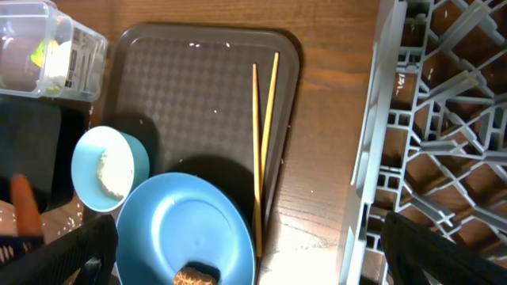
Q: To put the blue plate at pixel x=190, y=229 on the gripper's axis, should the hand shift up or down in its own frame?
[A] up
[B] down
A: B
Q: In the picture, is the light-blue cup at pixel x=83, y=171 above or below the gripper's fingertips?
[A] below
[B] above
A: B
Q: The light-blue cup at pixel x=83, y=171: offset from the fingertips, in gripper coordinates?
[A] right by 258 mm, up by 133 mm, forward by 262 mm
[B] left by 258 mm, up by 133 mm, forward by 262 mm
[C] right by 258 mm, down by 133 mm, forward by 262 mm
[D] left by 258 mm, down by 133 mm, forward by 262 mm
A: D
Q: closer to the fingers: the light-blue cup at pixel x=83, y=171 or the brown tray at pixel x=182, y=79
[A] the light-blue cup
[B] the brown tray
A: B
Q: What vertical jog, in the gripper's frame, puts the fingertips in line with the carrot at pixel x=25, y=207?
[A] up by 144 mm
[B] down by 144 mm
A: B
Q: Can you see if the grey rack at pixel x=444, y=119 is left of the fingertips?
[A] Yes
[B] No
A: B
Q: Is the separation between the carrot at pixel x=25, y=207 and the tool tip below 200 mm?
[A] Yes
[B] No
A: B
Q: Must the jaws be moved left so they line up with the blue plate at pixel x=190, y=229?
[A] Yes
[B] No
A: A
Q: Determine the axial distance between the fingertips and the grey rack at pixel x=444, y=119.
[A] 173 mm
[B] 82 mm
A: A
